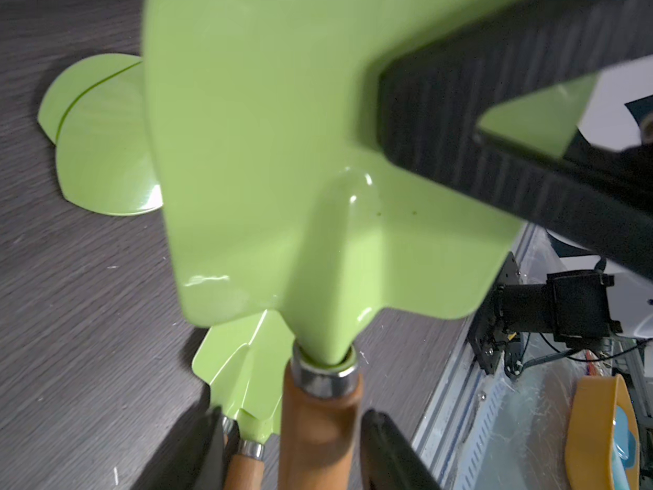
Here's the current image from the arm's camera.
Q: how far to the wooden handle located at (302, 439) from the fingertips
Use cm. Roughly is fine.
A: 2 centimeters
